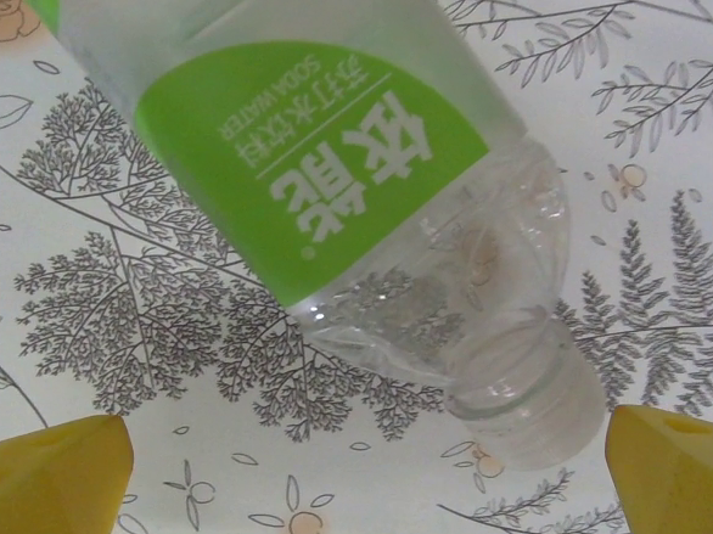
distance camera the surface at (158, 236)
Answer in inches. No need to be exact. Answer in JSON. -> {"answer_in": 5}
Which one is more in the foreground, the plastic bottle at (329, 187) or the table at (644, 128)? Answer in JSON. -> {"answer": "plastic bottle"}
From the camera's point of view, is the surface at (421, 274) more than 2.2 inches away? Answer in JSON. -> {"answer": true}
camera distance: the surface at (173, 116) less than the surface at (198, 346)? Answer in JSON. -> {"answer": true}
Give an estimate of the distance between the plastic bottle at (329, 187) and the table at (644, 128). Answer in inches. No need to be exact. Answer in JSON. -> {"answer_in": 5}
